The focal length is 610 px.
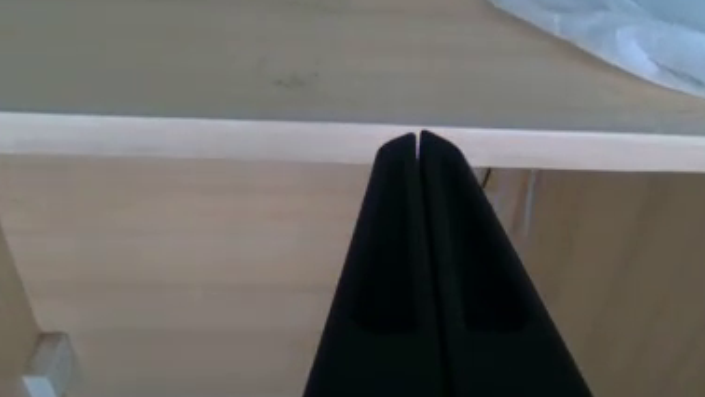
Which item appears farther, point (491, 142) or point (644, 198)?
point (644, 198)

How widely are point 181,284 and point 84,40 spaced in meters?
0.709

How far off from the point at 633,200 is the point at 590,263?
119 millimetres

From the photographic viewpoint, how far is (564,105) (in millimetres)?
267

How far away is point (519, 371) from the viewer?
0.226 feet

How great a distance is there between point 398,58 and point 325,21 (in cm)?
4.8

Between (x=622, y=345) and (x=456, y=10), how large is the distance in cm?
45.5

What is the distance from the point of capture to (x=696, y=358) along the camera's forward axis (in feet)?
1.698

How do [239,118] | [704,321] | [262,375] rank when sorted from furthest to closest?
1. [262,375]
2. [704,321]
3. [239,118]

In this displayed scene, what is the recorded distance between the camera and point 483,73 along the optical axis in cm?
28.0

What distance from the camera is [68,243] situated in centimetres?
86.5

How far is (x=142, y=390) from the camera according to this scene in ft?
3.735

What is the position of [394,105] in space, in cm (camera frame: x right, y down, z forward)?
(1.7, -4.0, 26.2)

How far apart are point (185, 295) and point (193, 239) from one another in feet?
0.421

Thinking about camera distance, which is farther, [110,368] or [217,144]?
[110,368]

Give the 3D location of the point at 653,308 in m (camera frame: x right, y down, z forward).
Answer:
(0.281, 0.104, 0.567)

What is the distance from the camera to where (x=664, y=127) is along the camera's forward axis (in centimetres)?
25.8

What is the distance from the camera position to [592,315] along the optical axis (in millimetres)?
684

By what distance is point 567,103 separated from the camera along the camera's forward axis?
0.878 feet

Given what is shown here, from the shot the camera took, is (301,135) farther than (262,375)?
No

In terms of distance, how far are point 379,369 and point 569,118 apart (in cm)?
21.8

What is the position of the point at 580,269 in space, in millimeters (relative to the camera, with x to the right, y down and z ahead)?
(257, 81, 689)

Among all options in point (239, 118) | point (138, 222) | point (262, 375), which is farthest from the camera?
point (262, 375)
